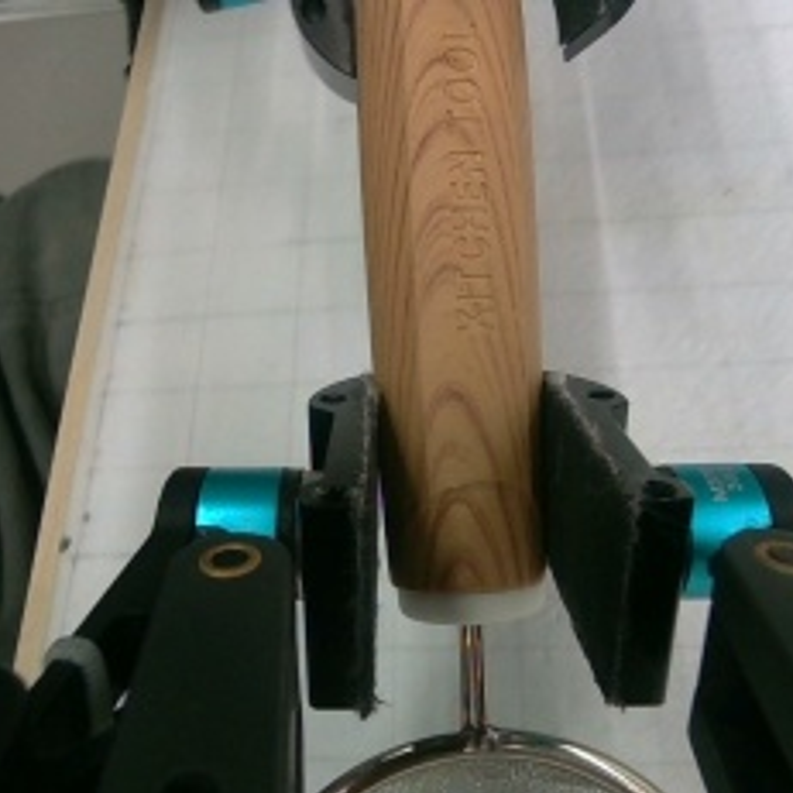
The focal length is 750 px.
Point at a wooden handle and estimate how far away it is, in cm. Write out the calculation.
Location: (441, 49)
Edge pixels: (372, 314), (537, 306)
Size in pixels = sqrt((537 - 372)^2 + (314 - 306)^2) = 165 px
Physical size: about 1.9 cm
Depth = focal length * physical size / size in pixels = 750 * 1.9 / 165 = 8.6 cm
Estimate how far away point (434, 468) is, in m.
0.086
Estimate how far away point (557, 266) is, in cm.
17.6
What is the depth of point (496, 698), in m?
0.140
